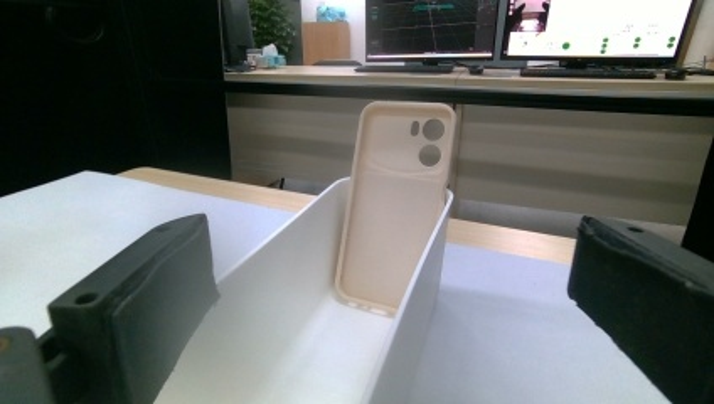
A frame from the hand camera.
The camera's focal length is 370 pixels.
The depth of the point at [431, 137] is 30 centimeters.
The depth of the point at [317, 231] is 28 centimeters.
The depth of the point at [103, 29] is 139 centimeters.
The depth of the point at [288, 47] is 480 centimeters.
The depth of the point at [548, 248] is 41 centimeters.
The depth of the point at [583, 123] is 126 centimeters.
